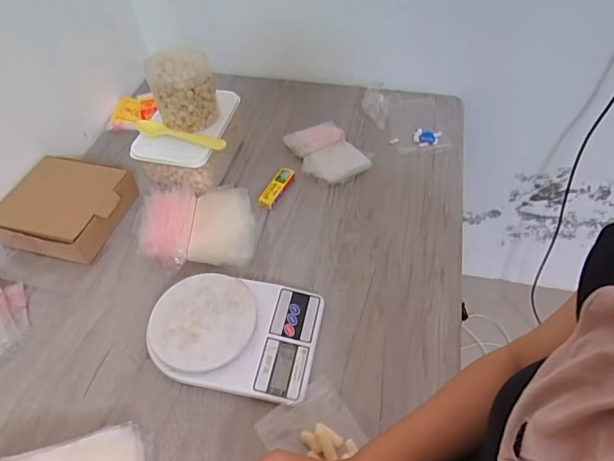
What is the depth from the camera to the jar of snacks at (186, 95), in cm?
69.6
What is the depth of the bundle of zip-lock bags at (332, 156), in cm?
79.0
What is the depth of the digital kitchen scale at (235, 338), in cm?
56.9
